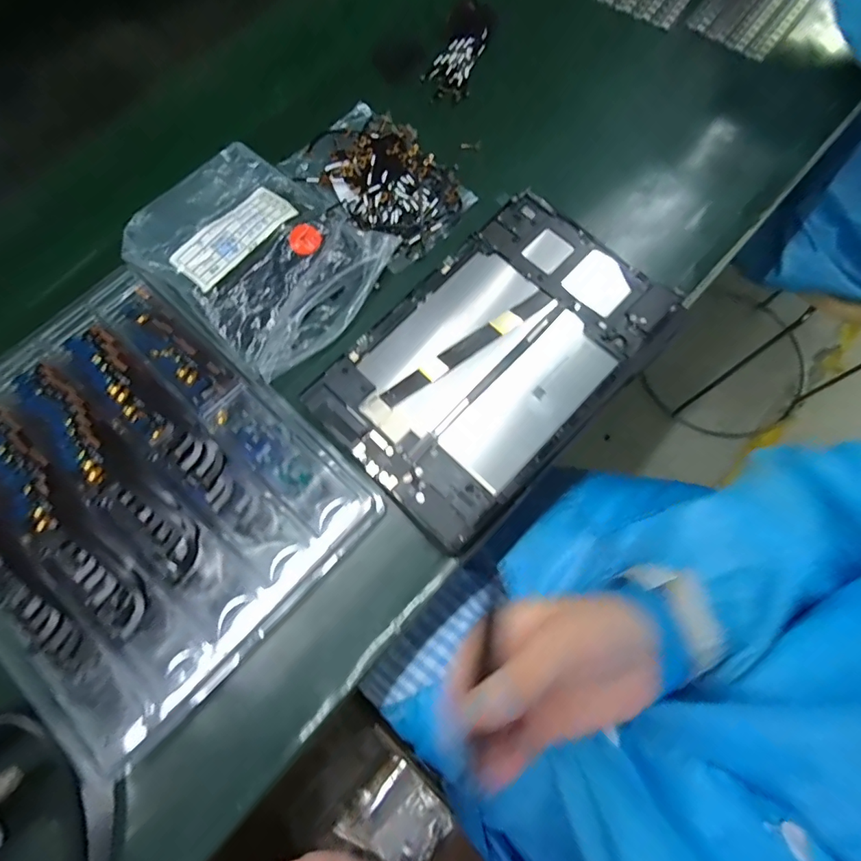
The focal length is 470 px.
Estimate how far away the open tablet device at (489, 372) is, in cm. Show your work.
Edge pixels: (610, 249), (376, 483)
Real span ~ 23.0 cm
Apparent span = sqrt((610 - 376)**2 + (483 - 249)**2) = 331 px
Depth = focal length * real span / apparent span = 470 * 23.0 / 331 = 32.7 cm
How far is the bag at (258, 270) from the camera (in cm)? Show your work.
Edge pixels: (182, 180), (345, 330)
Real span ~ 16.8 cm
Apparent span = sqrt((345 - 182)**2 + (330 - 180)**2) = 222 px
Depth = focal length * real span / apparent span = 470 * 16.8 / 222 = 35.6 cm
